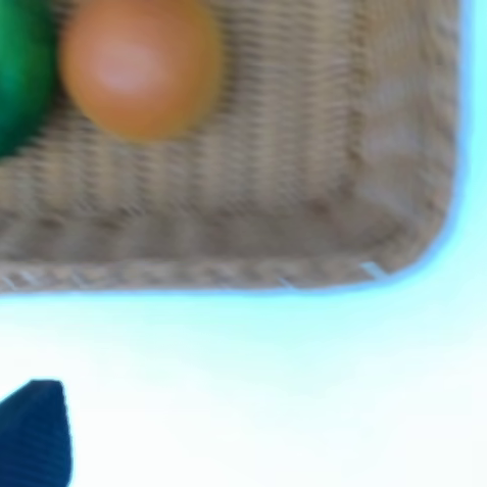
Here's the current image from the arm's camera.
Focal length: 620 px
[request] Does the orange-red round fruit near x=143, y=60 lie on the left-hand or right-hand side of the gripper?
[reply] Hmm, left.
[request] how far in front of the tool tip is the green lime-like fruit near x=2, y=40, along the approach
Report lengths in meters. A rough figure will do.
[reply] Roughly 0.16 m.
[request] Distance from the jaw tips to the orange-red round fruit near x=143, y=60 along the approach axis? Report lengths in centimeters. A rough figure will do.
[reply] 16 cm more.
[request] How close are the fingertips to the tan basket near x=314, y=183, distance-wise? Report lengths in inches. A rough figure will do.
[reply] Looks like 8 in.
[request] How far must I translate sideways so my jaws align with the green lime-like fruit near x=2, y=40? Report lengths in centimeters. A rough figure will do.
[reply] Looks like 10 cm to the left.
